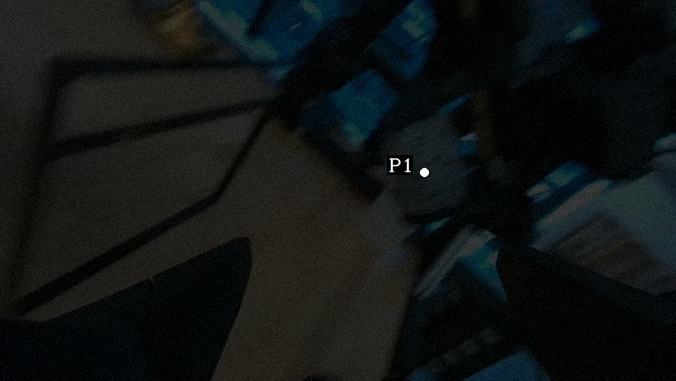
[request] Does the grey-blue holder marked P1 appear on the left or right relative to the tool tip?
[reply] Right
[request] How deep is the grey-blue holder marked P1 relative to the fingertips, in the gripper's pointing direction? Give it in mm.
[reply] 92 mm
